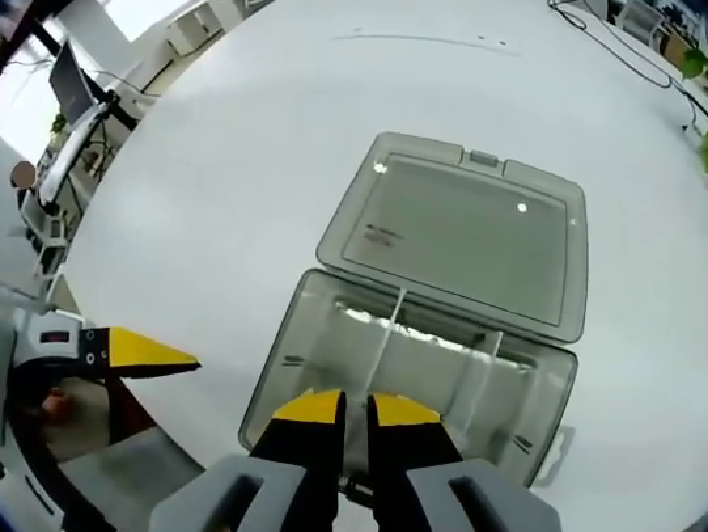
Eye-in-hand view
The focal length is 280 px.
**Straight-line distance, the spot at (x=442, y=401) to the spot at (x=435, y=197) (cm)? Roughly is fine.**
13 cm

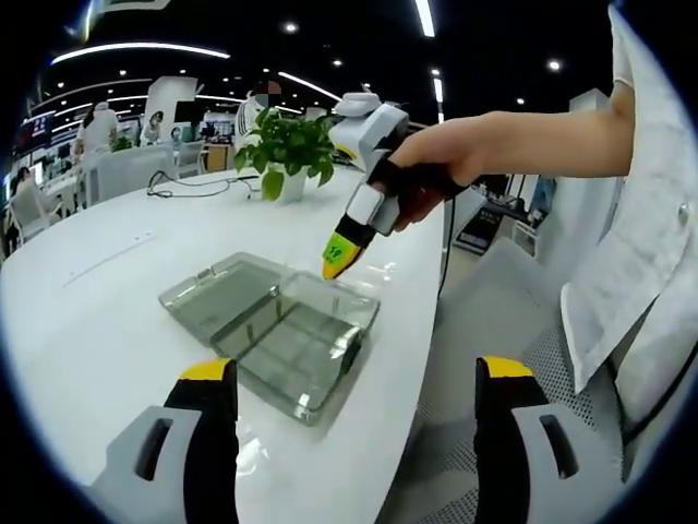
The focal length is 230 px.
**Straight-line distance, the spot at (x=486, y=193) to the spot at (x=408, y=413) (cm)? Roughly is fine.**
336 cm

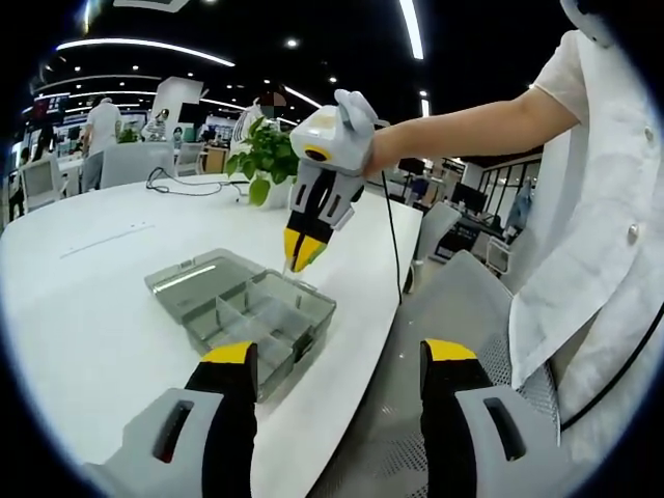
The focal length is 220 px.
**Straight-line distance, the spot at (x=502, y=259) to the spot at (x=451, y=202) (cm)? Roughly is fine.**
137 cm

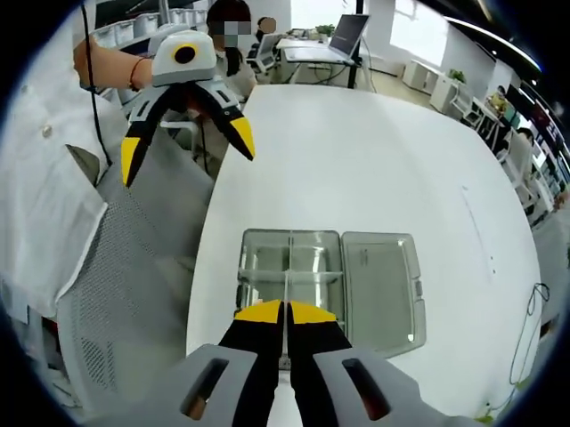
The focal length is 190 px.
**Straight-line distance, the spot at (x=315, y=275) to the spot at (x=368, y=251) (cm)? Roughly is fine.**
8 cm

